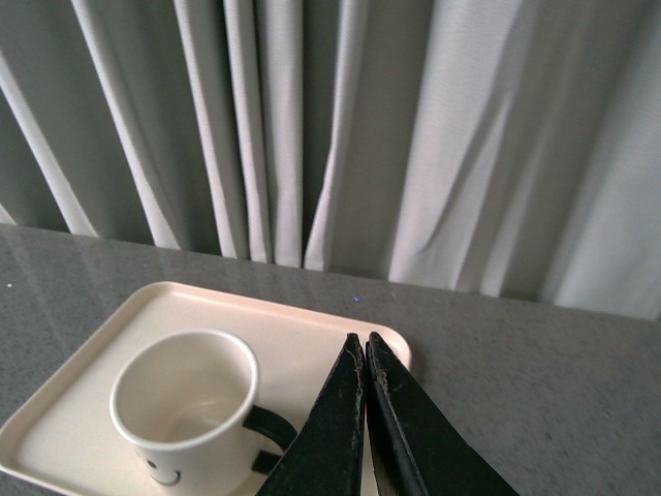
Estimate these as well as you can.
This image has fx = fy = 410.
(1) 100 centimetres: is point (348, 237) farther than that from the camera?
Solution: No
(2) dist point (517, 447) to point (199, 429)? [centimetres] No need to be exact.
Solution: Approximately 26 centimetres
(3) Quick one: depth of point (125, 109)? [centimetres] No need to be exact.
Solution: Approximately 43 centimetres
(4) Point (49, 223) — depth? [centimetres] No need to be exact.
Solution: Approximately 62 centimetres
